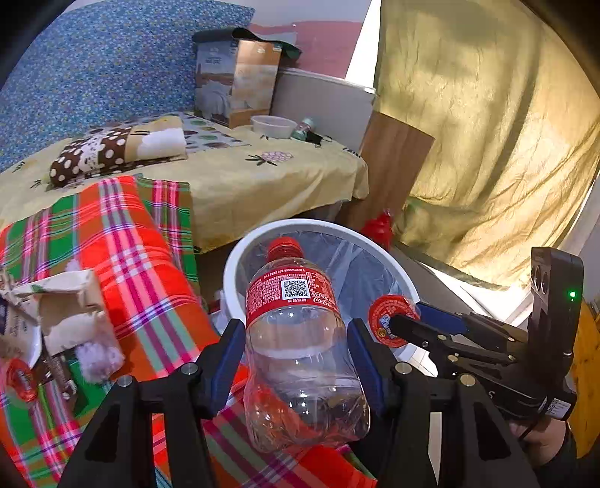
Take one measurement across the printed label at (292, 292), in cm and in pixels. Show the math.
Actual size: about 4.9 cm
Edge pixels: (246, 299), (331, 287)
Size in pixels = sqrt((331 - 246)^2 + (299 - 287)^2) = 86 px
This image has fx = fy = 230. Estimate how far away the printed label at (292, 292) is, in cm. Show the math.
Depth = focal length * actual size / size in pixels = 230 * 4.9 / 86 = 13.1 cm
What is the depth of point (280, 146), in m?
0.861
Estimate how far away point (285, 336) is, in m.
0.105
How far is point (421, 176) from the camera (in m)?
0.884
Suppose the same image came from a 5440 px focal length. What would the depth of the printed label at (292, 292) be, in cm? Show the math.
Depth = focal length * actual size / size in pixels = 5440 * 4.9 / 86 = 310.0 cm
